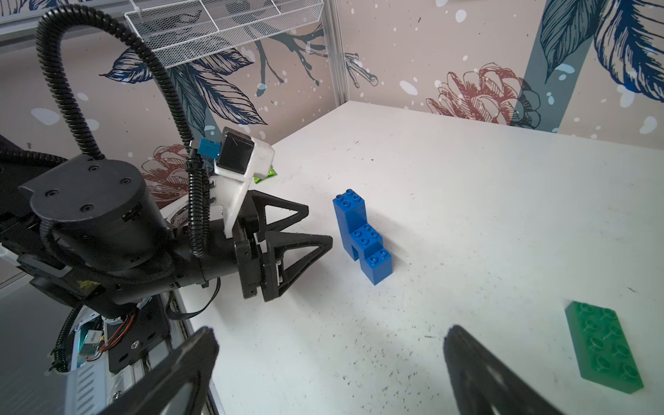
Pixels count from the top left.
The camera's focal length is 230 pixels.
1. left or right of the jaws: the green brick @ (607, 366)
Right, that's it.
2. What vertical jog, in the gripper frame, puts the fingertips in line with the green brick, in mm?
Move 120 mm down.
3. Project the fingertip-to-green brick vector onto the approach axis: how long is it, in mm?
It's 62 mm.
